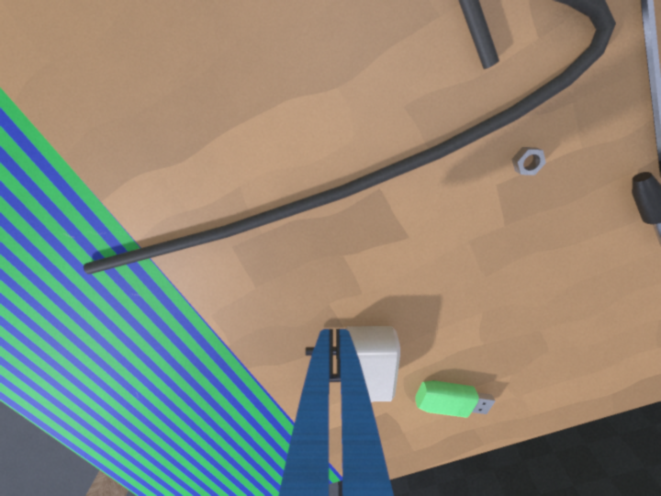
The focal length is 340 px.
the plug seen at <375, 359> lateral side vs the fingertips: right
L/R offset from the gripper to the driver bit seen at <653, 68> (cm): right 11.1
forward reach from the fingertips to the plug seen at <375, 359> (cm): 0.7
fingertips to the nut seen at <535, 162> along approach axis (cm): 5.5
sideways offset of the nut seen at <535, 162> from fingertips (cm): right 7.9
